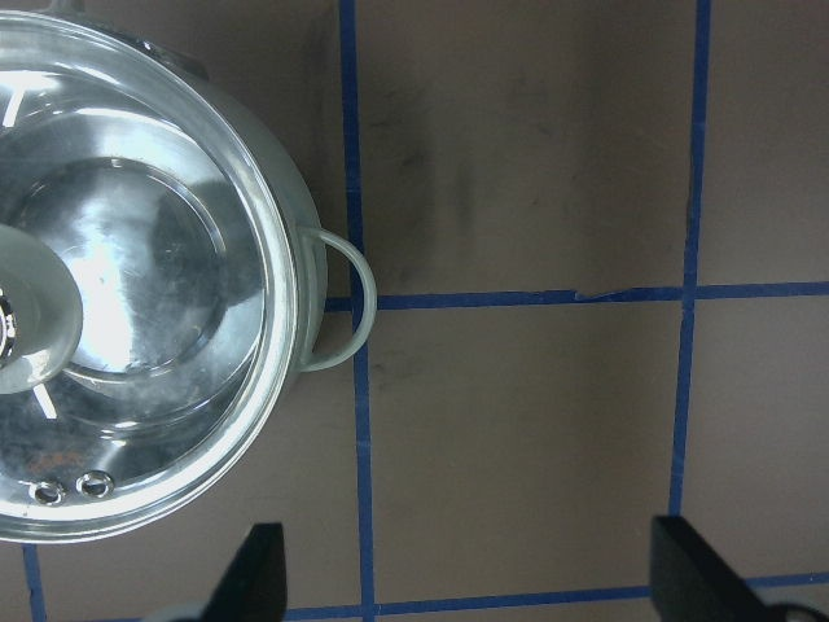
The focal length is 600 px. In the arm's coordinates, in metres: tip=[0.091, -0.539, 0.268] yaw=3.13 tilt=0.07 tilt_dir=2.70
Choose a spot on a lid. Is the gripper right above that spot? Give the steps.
Lid: pixel (127, 178)
Where the gripper would land: (412, 348)
Gap right in the picture ≈ -0.166 m
Gap up in the picture ≈ 0.114 m
Picture right, in the arm's axes = (cos(yaw), sin(yaw)) = (cos(3.13), sin(3.13)) = (-1.000, 0.012)
Picture up, in the arm's axes = (-sin(yaw), cos(yaw)) = (-0.012, -1.000)
Move = gap right * picture right + gap up * picture up = -0.166 * (-1.000, 0.012) + 0.114 * (-0.012, -1.000) = (0.165, -0.116) m
Goal = tip + move = (0.091, -0.539) + (0.165, -0.116) = (0.256, -0.655) m
Distance to move = sqrt(0.165^2 + (-0.116)^2) = 0.202 m
Lined up (within 0.02 m)? 0.202 >= 0.02, so no
